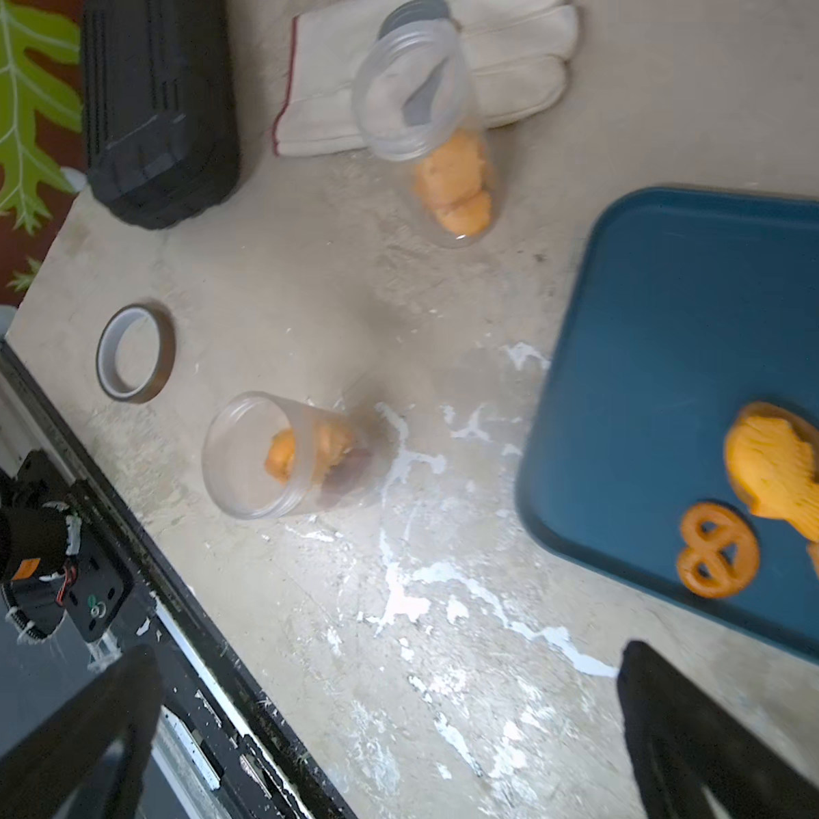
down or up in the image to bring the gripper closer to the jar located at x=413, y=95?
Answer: up
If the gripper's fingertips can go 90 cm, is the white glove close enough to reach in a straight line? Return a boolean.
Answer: true
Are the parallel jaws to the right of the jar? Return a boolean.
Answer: false
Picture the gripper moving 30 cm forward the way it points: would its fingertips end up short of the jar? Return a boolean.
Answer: false
